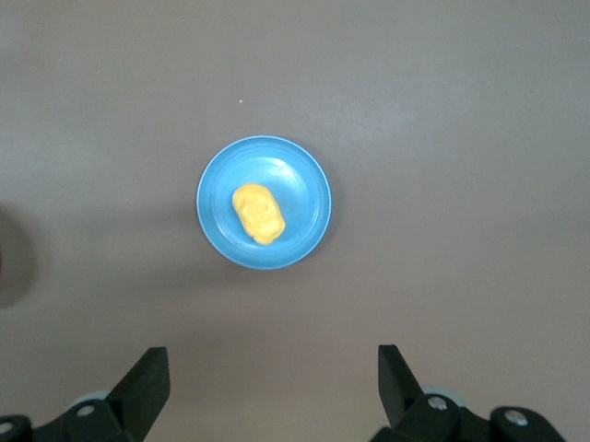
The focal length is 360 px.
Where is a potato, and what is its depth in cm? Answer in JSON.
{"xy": [256, 213], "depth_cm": 50.7}
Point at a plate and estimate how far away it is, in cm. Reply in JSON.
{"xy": [299, 198], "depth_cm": 53.7}
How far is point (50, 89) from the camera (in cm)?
51.7
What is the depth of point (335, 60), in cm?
50.8
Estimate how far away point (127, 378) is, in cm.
12.2
